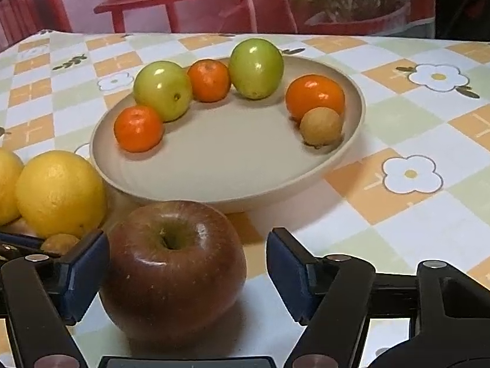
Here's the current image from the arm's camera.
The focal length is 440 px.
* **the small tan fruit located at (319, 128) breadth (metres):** 0.028
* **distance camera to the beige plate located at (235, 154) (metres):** 0.307
